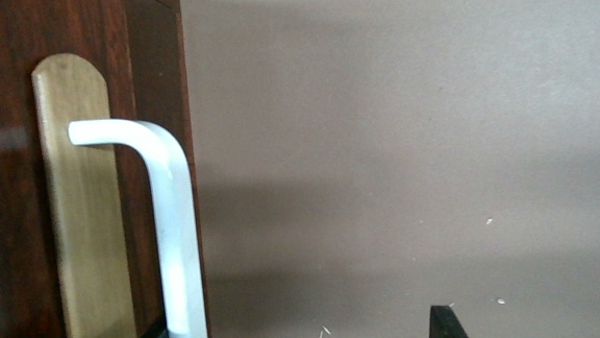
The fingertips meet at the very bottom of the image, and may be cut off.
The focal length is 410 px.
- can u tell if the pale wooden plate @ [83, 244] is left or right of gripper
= left
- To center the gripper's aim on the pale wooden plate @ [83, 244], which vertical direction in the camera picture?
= up
